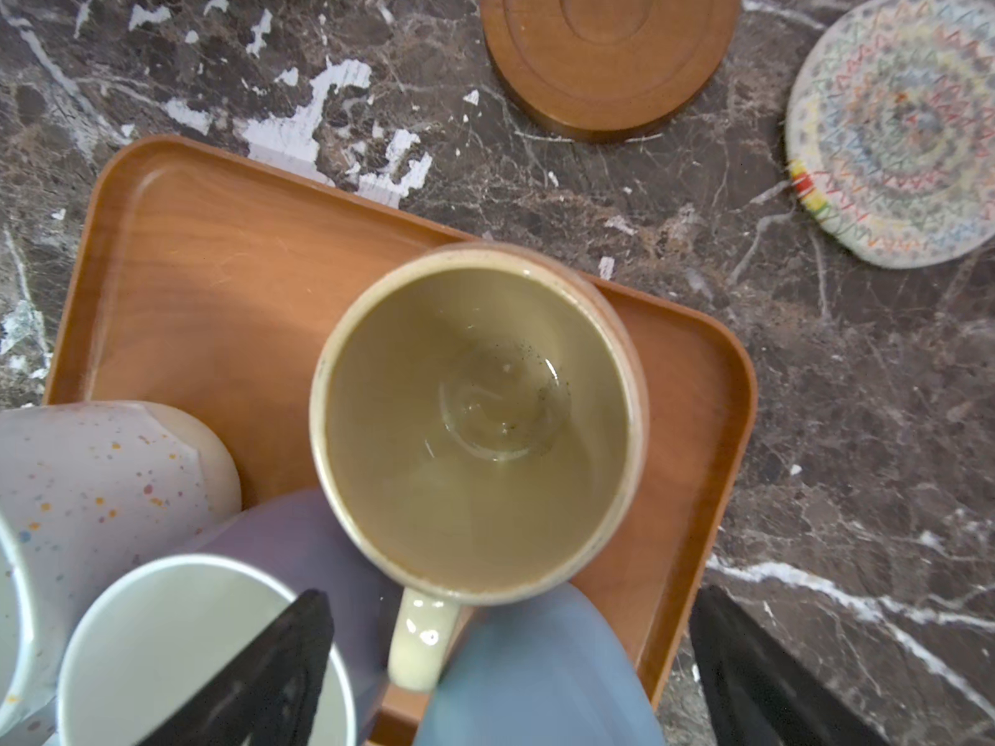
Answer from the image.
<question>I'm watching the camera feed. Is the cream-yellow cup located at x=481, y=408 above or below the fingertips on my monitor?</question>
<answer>above</answer>
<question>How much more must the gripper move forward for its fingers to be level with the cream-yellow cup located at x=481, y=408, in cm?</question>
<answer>10.5</answer>
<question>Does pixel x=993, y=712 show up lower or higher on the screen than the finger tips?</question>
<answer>lower</answer>
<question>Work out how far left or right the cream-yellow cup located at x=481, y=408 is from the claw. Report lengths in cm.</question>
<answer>left by 1.0</answer>
